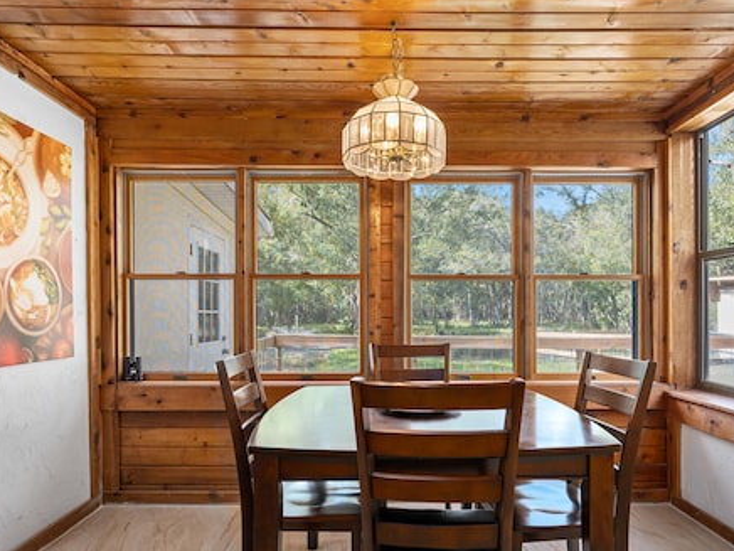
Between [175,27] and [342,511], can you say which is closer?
[342,511]

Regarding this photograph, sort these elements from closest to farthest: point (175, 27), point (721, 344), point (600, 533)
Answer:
point (600, 533)
point (175, 27)
point (721, 344)

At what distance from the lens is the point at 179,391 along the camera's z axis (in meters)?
3.30

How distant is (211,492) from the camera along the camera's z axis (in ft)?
10.9

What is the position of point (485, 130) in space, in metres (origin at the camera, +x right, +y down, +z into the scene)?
(0.76, -0.92, 3.39)

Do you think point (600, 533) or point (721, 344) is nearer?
point (600, 533)

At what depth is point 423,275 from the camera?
11.4 feet

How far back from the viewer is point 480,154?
3.39 metres

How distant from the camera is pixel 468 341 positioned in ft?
11.5

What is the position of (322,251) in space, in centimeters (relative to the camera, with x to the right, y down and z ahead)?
(-29, -15, 353)

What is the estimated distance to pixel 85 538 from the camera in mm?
2855

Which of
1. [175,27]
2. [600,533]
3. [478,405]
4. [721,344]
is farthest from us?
[721,344]

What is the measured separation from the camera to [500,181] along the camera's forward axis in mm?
3510

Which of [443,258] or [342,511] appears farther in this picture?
[443,258]

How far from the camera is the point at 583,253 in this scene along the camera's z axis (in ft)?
11.5

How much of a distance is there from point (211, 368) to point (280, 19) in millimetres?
2145

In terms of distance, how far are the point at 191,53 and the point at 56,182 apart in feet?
3.45

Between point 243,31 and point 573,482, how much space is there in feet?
8.04

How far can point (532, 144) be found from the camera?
134 inches

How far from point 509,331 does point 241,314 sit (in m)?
1.77

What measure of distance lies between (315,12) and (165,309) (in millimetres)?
2117

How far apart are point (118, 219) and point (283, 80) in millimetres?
1440

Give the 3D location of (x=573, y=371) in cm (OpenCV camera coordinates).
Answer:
(137, 64, 344)
